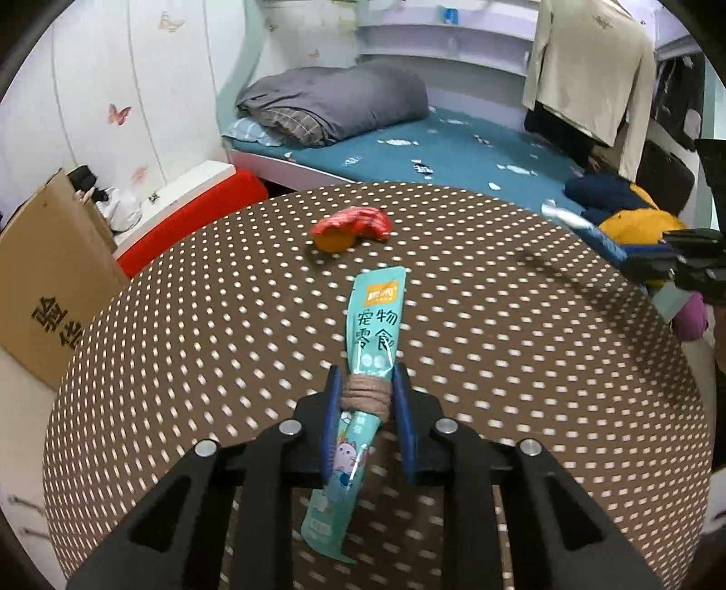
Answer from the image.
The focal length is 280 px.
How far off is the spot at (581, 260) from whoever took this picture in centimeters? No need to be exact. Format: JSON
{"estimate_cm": 18}
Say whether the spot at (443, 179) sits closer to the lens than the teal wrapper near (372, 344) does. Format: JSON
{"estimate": false}
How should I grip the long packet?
Grip it gently around the middle, where the band is wrapped, so the packet isn't crushed.
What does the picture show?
A black gripper is over a long teal packet with a band around its middle, on a brown polka-dot surface.
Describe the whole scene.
A table with a brown and white polka-dot cover holds a long teal packet between black gripper jaws, with a small red and orange item behind it. Another dark gripper reaches in from the right. In the background are a bed with a grey pillow, a cardboard box, and a light-coloured garment hanging up.
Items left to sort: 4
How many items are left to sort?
There are 4 items left to sort.
